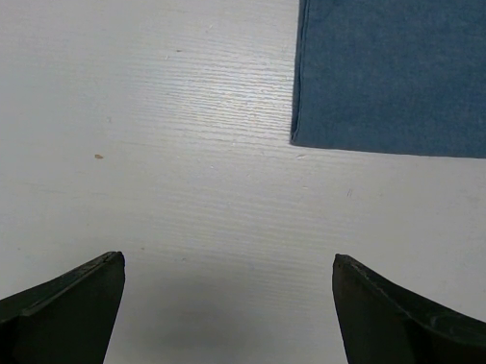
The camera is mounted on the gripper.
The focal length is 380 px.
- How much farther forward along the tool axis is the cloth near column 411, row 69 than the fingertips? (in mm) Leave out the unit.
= 193
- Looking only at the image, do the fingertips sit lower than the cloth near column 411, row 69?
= yes
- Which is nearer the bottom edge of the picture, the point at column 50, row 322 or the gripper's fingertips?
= the point at column 50, row 322
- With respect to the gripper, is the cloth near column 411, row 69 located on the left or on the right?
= right
